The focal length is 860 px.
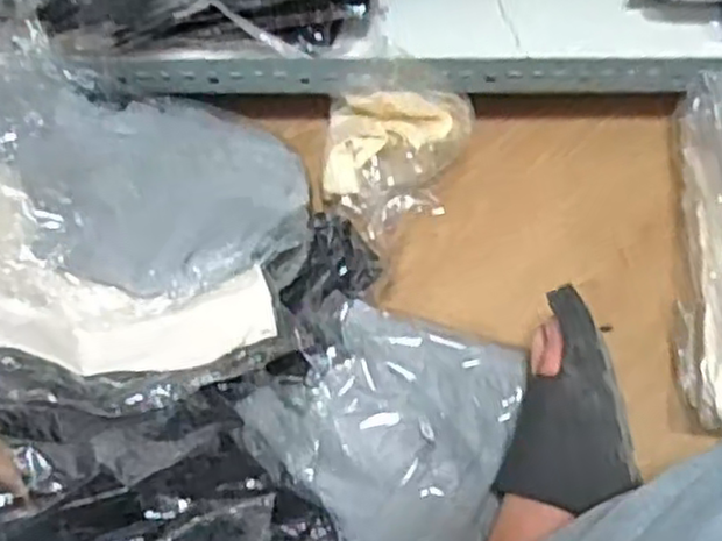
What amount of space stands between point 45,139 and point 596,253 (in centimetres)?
43.2

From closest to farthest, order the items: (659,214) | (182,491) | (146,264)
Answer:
(182,491) → (146,264) → (659,214)

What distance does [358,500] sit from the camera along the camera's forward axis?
1.879 feet

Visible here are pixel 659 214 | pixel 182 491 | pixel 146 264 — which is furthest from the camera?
pixel 659 214

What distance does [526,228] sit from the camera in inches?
28.40

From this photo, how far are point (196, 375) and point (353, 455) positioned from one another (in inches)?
4.59

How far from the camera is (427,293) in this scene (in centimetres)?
69.1

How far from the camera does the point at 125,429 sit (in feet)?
1.756

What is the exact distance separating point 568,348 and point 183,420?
0.248 metres

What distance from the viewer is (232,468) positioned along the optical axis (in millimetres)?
525

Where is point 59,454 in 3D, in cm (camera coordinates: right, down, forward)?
(-16.3, 10.1, 48.6)

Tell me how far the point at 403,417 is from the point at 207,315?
155 millimetres

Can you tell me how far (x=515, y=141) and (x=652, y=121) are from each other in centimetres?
12.4

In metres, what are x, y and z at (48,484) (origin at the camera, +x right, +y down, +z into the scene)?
(-0.162, 0.113, 0.465)

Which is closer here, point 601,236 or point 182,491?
point 182,491

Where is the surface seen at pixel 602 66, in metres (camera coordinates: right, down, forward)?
(0.197, -0.165, 0.686)

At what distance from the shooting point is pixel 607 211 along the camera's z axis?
719 mm

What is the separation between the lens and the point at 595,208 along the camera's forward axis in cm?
72.3

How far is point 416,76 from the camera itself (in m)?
0.655

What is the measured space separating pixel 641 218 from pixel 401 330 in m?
0.232

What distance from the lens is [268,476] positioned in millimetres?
535

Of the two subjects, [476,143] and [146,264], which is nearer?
[146,264]

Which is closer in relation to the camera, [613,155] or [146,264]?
[146,264]
